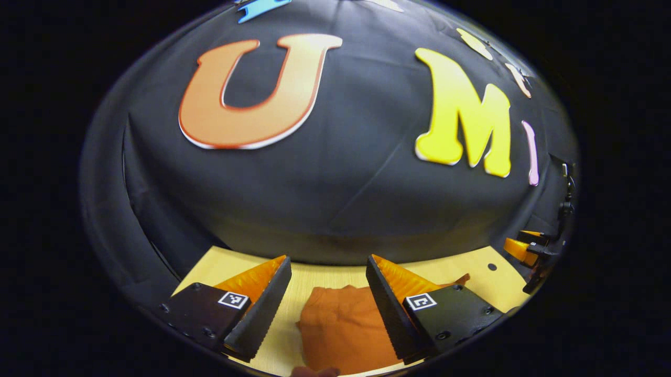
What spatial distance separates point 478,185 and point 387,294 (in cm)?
38.3

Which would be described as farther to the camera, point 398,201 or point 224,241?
point 224,241

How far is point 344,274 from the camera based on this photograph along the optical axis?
38.8 centimetres

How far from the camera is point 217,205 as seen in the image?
10.95 inches

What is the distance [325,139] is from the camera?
0.250m

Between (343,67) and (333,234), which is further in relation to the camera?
(333,234)

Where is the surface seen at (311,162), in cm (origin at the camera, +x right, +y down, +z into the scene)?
(-3.6, -5.5, 25.9)

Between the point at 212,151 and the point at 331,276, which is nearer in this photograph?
the point at 212,151

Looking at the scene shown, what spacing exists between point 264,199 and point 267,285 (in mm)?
211

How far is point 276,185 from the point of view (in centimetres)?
26.8

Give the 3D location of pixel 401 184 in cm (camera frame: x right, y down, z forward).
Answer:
(11.9, -1.7, 27.7)

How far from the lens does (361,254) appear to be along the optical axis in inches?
14.42

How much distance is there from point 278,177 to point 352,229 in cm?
17.4

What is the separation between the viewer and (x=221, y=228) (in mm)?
317

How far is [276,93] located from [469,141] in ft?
1.260

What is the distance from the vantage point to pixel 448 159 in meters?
0.262

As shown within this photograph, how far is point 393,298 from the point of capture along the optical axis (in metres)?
0.073

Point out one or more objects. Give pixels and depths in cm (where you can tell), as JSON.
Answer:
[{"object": "orange garment", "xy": [343, 327]}, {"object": "wooden table", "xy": [299, 278], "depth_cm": 36.1}]
